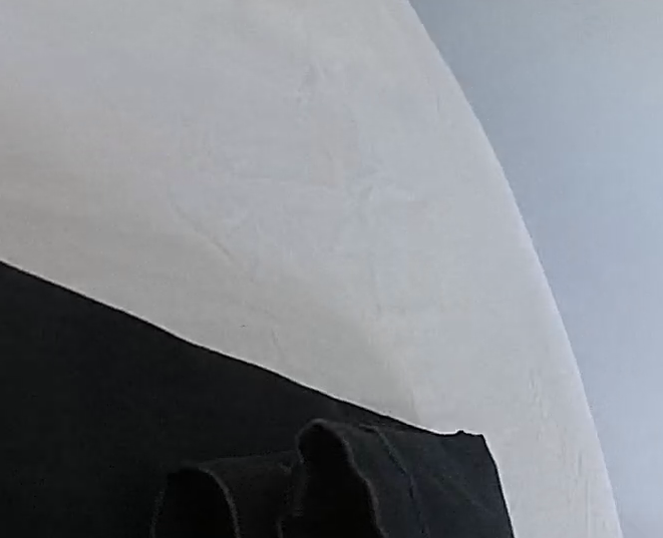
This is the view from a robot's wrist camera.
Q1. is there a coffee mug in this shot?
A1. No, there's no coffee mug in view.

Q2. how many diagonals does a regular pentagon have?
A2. A regular pentagon has five diagonals.

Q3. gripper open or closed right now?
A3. Can't tell, no gripper visible

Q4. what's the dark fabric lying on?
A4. A white, slightly wrinkled cloth-like surface

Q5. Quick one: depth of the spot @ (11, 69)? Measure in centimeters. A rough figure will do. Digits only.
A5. 18

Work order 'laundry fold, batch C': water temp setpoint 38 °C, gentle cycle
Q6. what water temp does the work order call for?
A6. The work order calls for 38 °C.

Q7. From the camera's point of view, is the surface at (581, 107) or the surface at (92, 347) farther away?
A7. surface at (581, 107)

